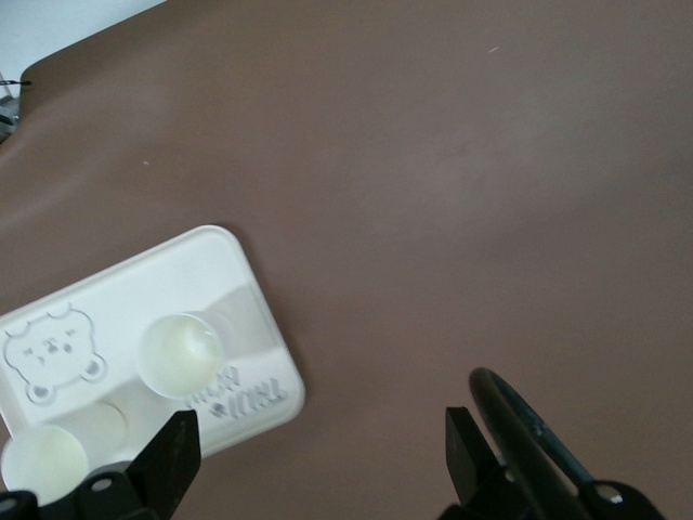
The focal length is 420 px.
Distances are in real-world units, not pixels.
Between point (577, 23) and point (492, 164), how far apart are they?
0.554 feet

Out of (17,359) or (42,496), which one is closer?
(42,496)

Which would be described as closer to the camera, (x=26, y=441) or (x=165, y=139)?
(x=26, y=441)

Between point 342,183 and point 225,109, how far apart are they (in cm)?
14.6

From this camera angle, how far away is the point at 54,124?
44.3 centimetres

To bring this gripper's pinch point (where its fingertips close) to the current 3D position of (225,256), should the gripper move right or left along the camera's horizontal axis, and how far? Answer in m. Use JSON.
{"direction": "left", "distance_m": 0.119}

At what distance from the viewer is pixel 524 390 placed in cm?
44.0

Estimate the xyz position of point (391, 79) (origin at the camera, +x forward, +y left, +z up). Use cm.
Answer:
(43.4, -4.4, 19.0)

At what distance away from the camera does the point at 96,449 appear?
1.291 feet

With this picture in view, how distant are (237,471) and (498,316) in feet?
1.068

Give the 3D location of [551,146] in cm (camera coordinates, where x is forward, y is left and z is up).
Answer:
(43.2, -21.0, 11.9)

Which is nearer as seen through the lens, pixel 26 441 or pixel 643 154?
pixel 26 441

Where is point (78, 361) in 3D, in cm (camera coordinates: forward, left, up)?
(44.9, 29.3, -10.8)

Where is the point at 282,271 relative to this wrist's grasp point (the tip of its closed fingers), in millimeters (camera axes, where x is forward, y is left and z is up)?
(280, 60, 50)

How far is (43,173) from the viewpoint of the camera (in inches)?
17.50

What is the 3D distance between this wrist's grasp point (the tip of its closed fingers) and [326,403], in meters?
0.297

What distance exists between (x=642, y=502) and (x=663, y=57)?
0.497m

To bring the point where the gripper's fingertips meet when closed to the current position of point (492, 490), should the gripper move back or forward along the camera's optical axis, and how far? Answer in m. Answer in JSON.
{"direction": "back", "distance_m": 0.065}

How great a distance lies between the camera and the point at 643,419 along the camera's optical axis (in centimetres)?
43.7

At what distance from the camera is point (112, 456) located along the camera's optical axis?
0.432 m

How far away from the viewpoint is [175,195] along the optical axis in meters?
0.443

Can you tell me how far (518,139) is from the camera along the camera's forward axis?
17.04 inches

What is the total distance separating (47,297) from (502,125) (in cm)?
51.5

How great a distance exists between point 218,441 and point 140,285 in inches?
7.35

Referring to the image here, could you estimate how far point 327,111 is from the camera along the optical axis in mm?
437
